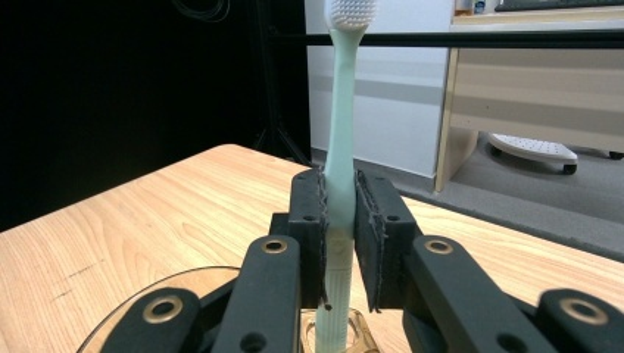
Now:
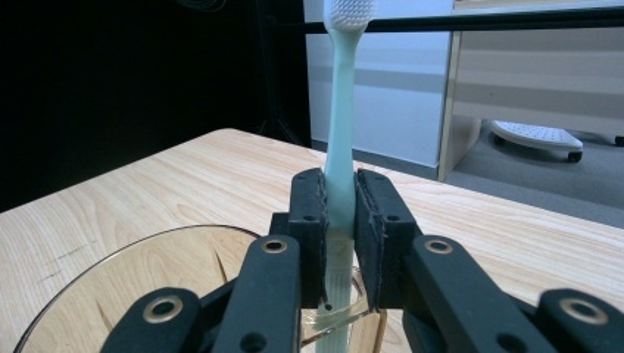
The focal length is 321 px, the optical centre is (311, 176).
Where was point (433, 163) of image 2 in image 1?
[430, 174]
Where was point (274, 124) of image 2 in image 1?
[274, 132]
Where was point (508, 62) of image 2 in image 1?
[504, 77]
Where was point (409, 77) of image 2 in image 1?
[408, 89]
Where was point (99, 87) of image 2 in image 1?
[102, 95]
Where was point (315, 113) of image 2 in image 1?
[315, 122]
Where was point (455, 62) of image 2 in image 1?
[453, 75]
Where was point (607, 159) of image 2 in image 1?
[601, 172]
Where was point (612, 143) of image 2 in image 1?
[607, 156]
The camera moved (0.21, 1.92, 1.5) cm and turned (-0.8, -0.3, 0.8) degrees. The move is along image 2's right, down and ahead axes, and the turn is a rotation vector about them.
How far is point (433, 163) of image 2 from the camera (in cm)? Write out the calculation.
In image 1: (430, 174)
Lens distortion: small
Corrected for the turn = (430, 174) rotated by (0.8, 0.3, -0.8) degrees = (432, 168)
Shift in y = 168 − 163 = 5 px, too small to triangulate
Depth by eye ≈ 139.3 cm
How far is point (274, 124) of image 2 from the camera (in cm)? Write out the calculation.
In image 1: (274, 132)
Lens distortion: small
Corrected for the turn = (274, 132) rotated by (0.8, 0.3, -0.8) degrees = (275, 128)
Shift in y = 128 − 124 = 4 px, too small to triangulate
Depth by eye ≈ 146.8 cm
